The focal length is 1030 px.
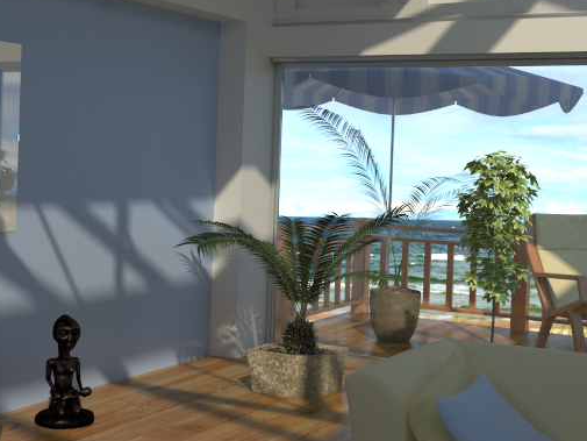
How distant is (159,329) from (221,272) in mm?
660

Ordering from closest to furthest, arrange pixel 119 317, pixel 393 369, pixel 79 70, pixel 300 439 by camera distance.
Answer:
pixel 393 369 < pixel 300 439 < pixel 79 70 < pixel 119 317

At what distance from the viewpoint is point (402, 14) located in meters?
6.51

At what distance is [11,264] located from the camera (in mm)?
5167

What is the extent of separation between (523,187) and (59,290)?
259 cm

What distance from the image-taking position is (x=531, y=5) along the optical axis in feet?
20.1

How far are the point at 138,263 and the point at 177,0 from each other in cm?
156

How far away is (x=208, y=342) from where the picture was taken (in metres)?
6.86

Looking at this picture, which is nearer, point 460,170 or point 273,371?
point 273,371

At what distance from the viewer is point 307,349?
5857 millimetres

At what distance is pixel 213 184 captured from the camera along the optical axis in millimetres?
6787

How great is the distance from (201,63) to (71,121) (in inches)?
52.1

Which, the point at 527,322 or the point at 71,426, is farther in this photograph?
the point at 527,322

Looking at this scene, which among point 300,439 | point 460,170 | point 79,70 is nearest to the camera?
point 300,439

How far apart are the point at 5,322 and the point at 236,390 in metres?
1.41

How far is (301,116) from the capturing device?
6.96 meters

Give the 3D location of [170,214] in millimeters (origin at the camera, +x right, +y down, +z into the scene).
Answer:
(-763, -37, 6372)

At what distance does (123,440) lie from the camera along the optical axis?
15.7 feet

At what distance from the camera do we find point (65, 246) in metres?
5.52

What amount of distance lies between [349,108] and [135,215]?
165 cm

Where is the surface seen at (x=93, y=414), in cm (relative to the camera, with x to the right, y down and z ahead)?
(-99, 96, 512)

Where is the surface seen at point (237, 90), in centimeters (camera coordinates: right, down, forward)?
(-37, -85, 670)
